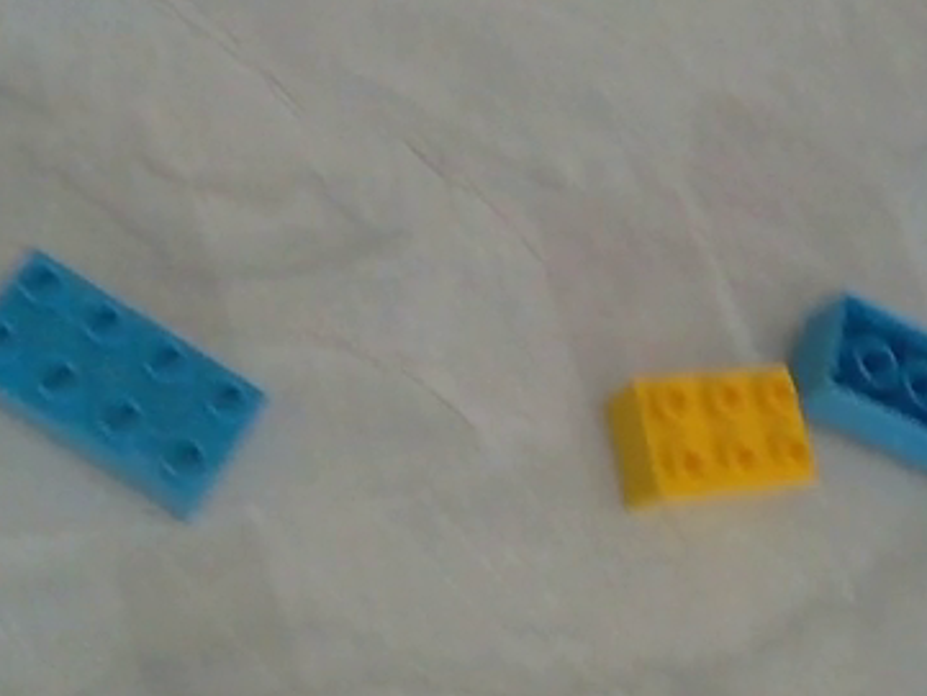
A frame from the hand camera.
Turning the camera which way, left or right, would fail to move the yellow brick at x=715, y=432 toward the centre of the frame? left
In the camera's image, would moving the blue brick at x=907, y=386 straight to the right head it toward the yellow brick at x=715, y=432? no
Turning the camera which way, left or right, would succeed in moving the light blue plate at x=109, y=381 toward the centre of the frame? left
